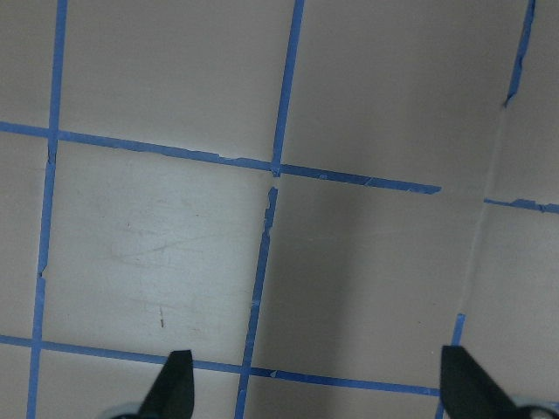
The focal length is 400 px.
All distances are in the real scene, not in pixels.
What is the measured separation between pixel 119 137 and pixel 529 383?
558 mm

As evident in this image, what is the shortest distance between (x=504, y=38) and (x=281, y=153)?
26.7 centimetres

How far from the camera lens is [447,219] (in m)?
0.46

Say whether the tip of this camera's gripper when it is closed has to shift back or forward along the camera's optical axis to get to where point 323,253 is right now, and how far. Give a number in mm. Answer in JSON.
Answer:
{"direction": "forward", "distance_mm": 297}

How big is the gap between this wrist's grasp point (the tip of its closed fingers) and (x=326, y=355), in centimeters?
33.6

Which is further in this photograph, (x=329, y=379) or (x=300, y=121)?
(x=329, y=379)

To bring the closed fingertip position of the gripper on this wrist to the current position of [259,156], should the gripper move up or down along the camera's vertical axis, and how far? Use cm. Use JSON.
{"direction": "up", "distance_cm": 11.7}

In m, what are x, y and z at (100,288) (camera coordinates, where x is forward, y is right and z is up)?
(0.453, -0.203, -0.087)

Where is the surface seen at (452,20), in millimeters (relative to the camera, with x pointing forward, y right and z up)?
(427, 180, 202)

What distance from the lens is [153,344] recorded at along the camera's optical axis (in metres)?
0.47

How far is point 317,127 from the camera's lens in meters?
0.44

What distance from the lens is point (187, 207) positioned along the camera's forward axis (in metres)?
0.44

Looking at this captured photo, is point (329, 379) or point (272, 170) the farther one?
point (329, 379)

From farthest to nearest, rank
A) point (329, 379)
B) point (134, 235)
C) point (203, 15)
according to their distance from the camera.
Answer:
point (329, 379) > point (134, 235) > point (203, 15)

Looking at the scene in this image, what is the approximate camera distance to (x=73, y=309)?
0.46 metres

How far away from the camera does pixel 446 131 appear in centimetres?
44.3

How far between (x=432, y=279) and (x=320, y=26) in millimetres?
306

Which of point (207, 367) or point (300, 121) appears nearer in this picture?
point (300, 121)

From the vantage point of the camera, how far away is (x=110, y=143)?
431mm

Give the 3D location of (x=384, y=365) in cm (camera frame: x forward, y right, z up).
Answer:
(47.9, 12.2, -18.3)

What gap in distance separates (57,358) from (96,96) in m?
0.30

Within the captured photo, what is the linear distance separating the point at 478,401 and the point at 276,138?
35.4cm

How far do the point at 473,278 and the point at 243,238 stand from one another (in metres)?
0.27

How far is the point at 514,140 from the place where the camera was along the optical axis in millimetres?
447

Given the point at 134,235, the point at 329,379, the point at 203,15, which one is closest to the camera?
the point at 203,15

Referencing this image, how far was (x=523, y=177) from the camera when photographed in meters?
0.45

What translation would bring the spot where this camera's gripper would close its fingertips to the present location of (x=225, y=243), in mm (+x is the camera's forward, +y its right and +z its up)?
(291, -75, 21)
